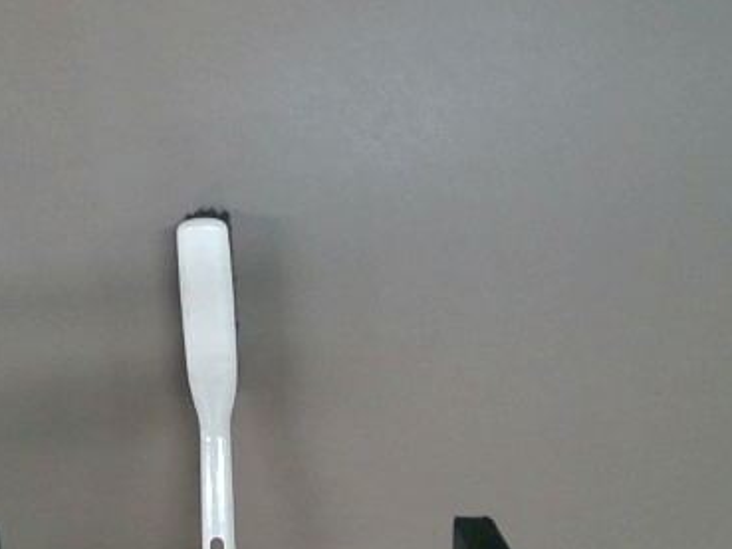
Operator: From where this photo was taken, how far away is the spot at (205, 147)?
Robot: 23.1 inches
Operator: How far is the spot at (30, 399) from me, looking through this camera?
Robot: 23.6 inches
Operator: Is the separation between the spot at (56, 141) and the camera under 50 inches? Answer yes or no.
Robot: yes
